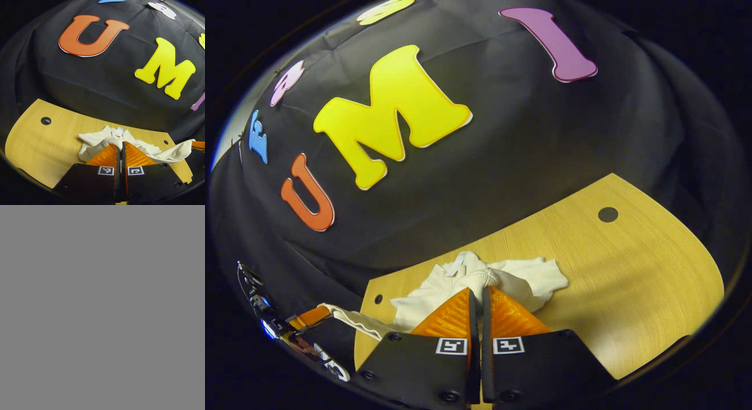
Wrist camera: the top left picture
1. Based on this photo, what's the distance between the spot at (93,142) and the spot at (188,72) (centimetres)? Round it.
Estimated: 70 centimetres.
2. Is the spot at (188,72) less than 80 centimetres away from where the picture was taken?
yes
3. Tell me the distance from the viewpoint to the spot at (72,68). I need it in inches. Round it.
About 16 inches.
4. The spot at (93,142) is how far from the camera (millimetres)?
The spot at (93,142) sits about 369 millimetres away.
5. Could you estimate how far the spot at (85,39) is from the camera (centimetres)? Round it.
The depth is 33 centimetres.
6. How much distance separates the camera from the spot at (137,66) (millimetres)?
Somewhere near 373 millimetres.
